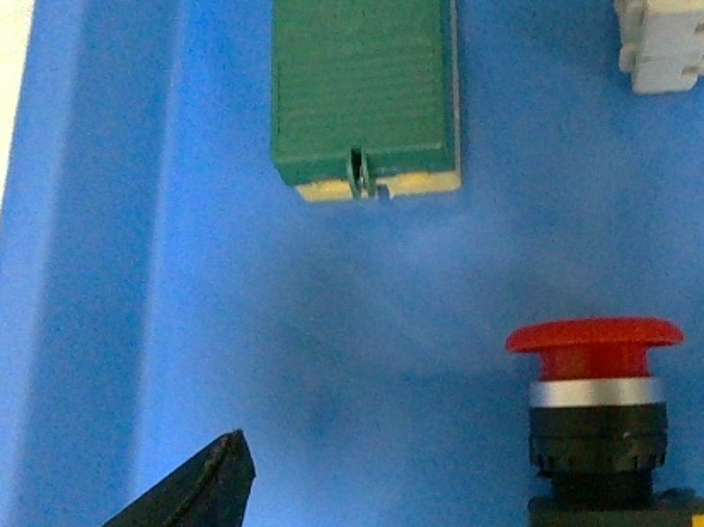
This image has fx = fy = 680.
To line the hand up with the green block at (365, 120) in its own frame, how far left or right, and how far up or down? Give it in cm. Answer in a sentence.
In the gripper's own frame, pointing the fingers straight at the green block at (365, 120) calls for a shift of 2.9 centimetres left and 2.6 centimetres up.
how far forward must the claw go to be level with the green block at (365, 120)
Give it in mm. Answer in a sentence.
Only counting the approach direction, the green block at (365, 120) is forward of the fingertip plane by 79 millimetres.
